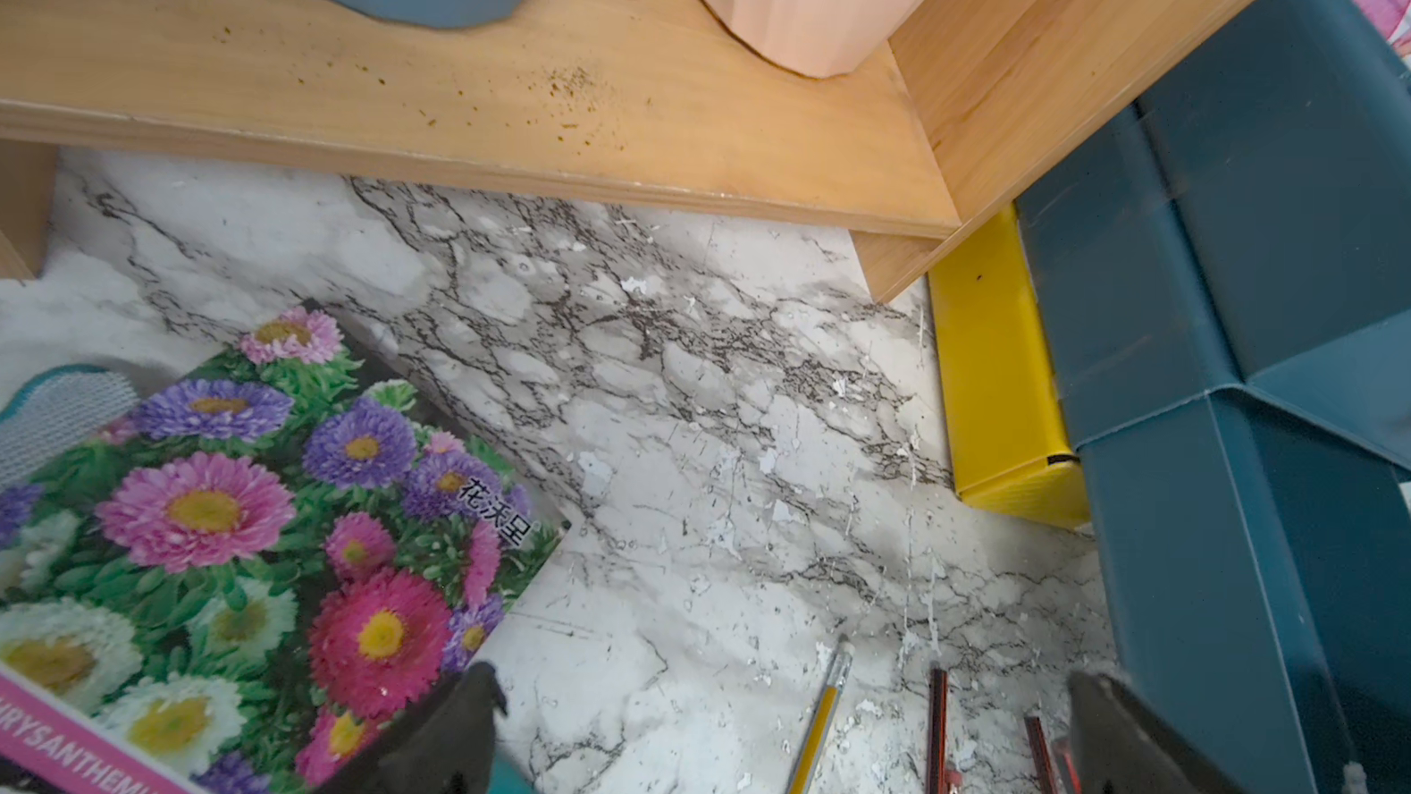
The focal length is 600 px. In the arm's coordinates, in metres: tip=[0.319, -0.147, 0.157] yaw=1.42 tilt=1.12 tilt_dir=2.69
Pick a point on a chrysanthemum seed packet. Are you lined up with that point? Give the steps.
Chrysanthemum seed packet: at (236, 579)
Going straight down, the gripper lands at: (547, 737)
Error right in the picture ≈ -0.092 m
Error up in the picture ≈ 0.032 m
Picture right, in the arm's axes = (cos(yaw), sin(yaw)) = (cos(1.42), sin(1.42)) = (0.150, 0.989)
Picture up, in the arm's axes = (-sin(yaw), cos(yaw)) = (-0.989, 0.150)
Move = error right × picture right + error up × picture up = -0.092 × (0.150, 0.989) + 0.032 × (-0.989, 0.150) = (-0.045, -0.086) m
Target = tip + move = (0.319, -0.147) + (-0.045, -0.086) = (0.274, -0.233) m
Distance to move = √((-0.045)² + (-0.086)²) = 0.097 m
Lined up (within 0.02 m)? 0.097 ≥ 0.02, so no
